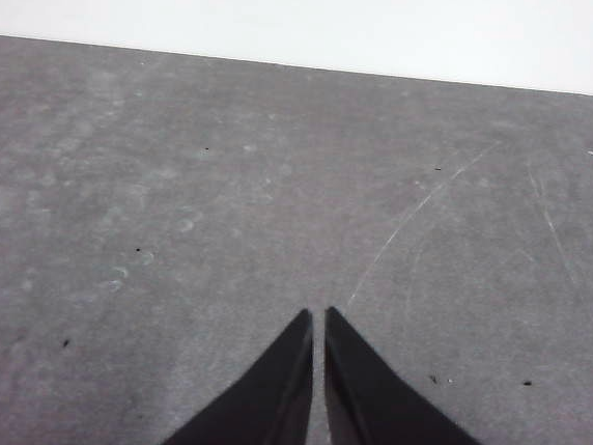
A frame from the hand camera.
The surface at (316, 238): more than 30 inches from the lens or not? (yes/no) No.
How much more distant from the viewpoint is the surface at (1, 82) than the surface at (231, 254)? 8 inches.
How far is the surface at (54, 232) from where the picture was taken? 13 inches.
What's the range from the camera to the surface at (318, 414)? 9 inches.
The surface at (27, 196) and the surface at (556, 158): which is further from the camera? The surface at (556, 158).
